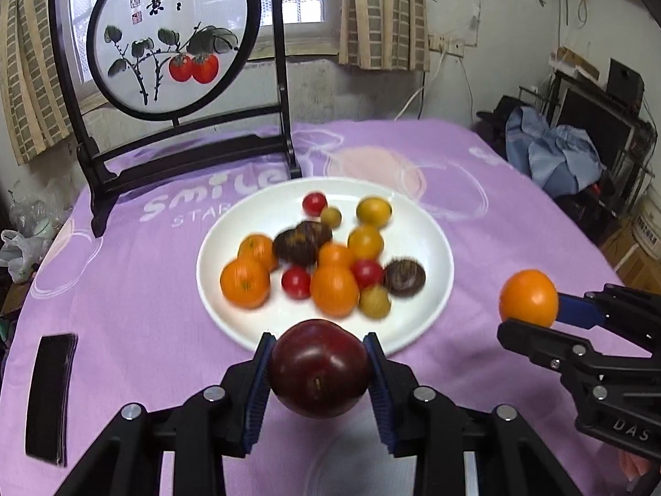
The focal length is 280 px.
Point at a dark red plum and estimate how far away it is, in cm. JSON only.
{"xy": [318, 369], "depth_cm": 9.1}
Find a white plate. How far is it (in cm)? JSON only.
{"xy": [432, 254], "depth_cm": 28.0}
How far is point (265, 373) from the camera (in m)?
0.098
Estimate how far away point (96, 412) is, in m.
0.181
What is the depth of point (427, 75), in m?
0.897
